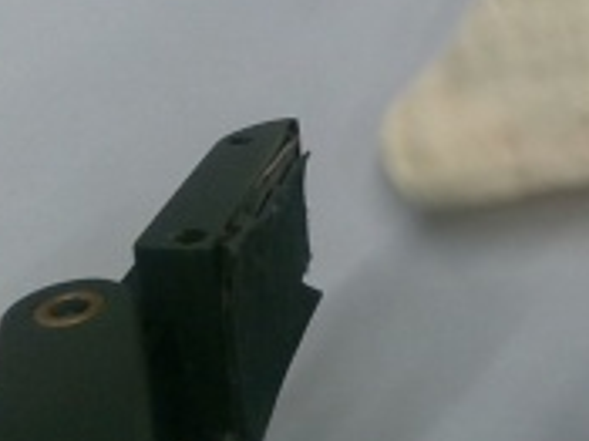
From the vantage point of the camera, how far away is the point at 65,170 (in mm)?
157

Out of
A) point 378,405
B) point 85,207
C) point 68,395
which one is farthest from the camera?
point 85,207

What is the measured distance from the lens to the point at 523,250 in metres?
0.137

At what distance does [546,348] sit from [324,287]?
1.69 inches

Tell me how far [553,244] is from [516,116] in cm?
2.7

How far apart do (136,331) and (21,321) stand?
12 millimetres

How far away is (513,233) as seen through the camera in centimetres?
13.9

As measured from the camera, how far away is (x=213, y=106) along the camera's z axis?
0.159 m

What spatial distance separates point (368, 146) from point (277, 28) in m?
0.036

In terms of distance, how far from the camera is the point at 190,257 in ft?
0.248

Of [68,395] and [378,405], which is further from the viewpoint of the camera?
[378,405]

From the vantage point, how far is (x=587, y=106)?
0.138 metres

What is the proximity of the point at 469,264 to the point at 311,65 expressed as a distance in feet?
0.184

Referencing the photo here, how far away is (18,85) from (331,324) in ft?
0.278

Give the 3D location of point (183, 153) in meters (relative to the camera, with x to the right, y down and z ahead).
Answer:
(-0.021, -0.014, 0.155)

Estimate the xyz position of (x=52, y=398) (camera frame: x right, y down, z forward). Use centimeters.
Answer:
(-1.9, 1.5, 6.6)

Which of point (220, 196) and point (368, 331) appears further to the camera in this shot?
point (368, 331)

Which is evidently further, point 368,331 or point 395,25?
point 395,25

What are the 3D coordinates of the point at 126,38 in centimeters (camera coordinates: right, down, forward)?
(-3.5, -4.0, 16.9)

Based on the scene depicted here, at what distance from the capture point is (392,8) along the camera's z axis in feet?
0.536

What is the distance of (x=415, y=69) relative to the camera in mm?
156

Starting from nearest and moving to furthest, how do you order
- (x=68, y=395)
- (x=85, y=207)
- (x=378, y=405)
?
(x=68, y=395) → (x=378, y=405) → (x=85, y=207)

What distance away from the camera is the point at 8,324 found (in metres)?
0.077
